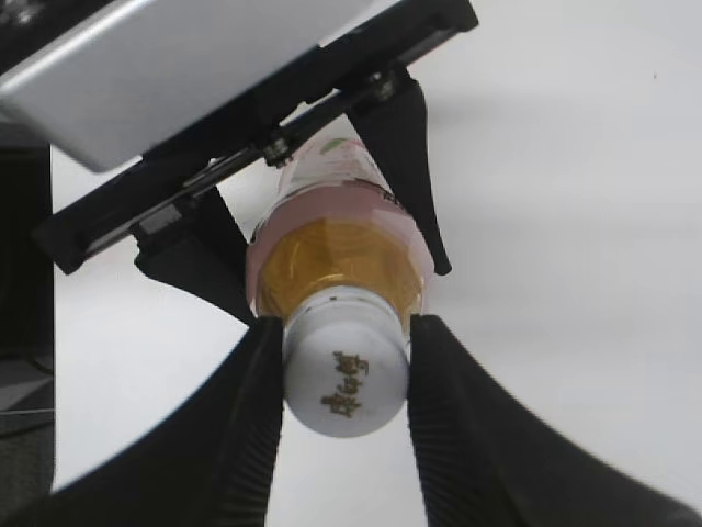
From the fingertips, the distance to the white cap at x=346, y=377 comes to 0.4 inches.
